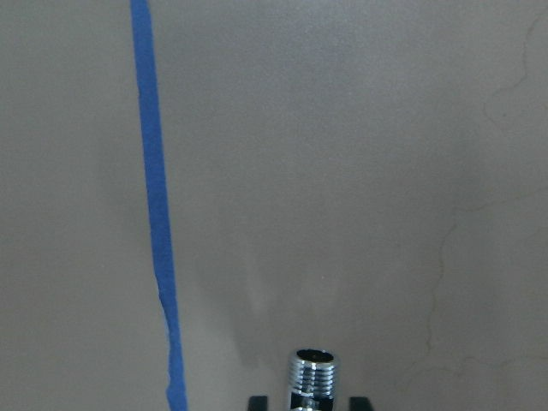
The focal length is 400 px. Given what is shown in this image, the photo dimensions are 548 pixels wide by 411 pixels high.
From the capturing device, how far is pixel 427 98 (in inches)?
7.13

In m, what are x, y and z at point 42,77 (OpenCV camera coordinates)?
(-0.116, -0.064, 0.198)

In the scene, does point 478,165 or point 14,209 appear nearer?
point 478,165

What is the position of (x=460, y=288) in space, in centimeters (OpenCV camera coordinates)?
(8.5, 3.9, 17.9)

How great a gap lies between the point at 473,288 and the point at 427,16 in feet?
0.41

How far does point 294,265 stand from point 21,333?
0.14 metres

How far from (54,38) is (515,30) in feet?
0.72

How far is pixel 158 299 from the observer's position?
0.19 metres

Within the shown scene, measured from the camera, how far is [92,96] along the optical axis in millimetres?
195

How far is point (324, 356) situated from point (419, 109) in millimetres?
117

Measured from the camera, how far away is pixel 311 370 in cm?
15.0

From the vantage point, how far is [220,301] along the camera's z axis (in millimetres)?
189

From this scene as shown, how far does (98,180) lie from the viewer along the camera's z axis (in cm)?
19.5

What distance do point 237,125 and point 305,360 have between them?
10.8 cm

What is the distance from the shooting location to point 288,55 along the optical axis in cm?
18.7

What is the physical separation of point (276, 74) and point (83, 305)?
0.15 m

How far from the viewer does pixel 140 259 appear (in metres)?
0.19

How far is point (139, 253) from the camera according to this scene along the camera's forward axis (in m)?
0.19

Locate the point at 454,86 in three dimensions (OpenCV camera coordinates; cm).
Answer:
(8.2, -5.3, 18.0)
